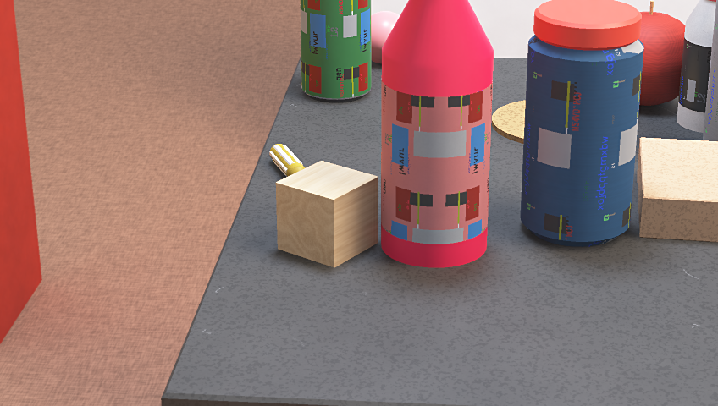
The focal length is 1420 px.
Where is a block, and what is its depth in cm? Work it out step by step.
Position in the image: (327, 213)
Edge pixels: (277, 213), (378, 213)
Size in pixels = 378 − 277 = 101 px
Actual size ≈ 5.9 cm
Distance = focal length × actual size ÷ size in pixels = 1420 × 5.9 ÷ 101 = 83.0 cm
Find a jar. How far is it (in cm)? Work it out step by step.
Position in the image: (581, 121)
Edge pixels: (525, 120), (637, 125)
Size in pixels = √((637 − 525)² + (125 − 120)²) = 112 px
Actual size ≈ 6.4 cm
Distance = focal length × actual size ÷ size in pixels = 1420 × 6.4 ÷ 112 = 81.1 cm
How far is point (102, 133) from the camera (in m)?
3.275
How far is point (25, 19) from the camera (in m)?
4.143
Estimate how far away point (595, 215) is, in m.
0.820
